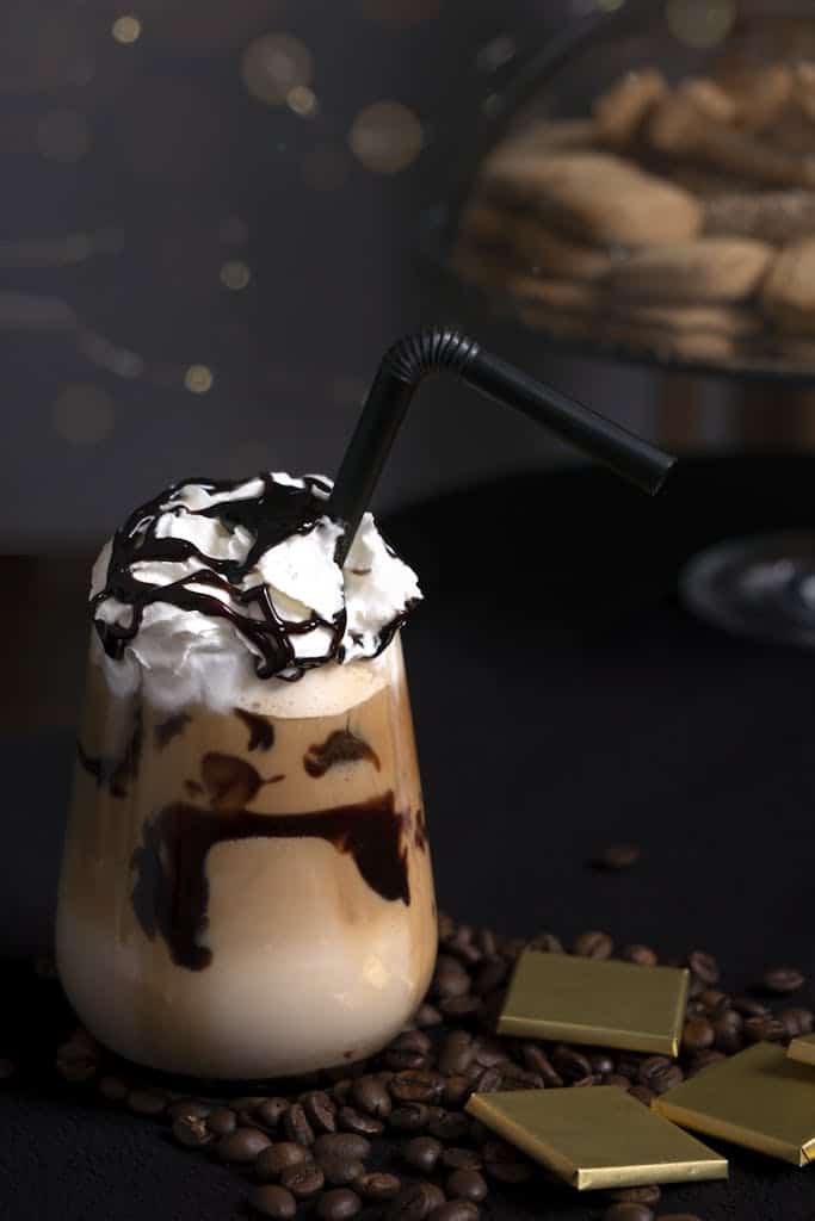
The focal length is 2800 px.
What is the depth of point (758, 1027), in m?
0.647
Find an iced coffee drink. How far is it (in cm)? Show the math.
Location: (248, 792)
Edges: (244, 1074), (253, 478)
Size in pixels = √((253 - 244)² + (1074 - 478)²) = 596 px
Physical size ≈ 13.0 cm
Depth = focal length · physical size / size in pixels = 2800 · 13.0 / 596 = 61.1 cm
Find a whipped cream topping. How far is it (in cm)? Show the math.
Location: (242, 589)
Edges: (91, 608), (411, 569)
Size in pixels = √((411 - 91)² + (608 - 569)²) = 322 px
Physical size ≈ 6.9 cm
Depth = focal length · physical size / size in pixels = 2800 · 6.9 / 322 = 60.0 cm
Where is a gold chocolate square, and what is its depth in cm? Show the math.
Location: (597, 1136)
Edges: (467, 1105), (726, 1169)
Size in pixels = √((726 - 467)² + (1169 - 1105)²) = 267 px
Physical size ≈ 5.6 cm
Depth = focal length · physical size / size in pixels = 2800 · 5.6 / 267 = 58.7 cm
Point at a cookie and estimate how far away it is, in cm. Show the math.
Location: (596, 199)
Edges: (482, 172), (701, 221)
Size in pixels = √((701 - 482)² + (221 - 172)²) = 224 px
Physical size ≈ 7.2 cm
Depth = focal length · physical size / size in pixels = 2800 · 7.2 / 224 = 90.0 cm
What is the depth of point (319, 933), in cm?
61.3
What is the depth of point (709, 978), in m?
0.679
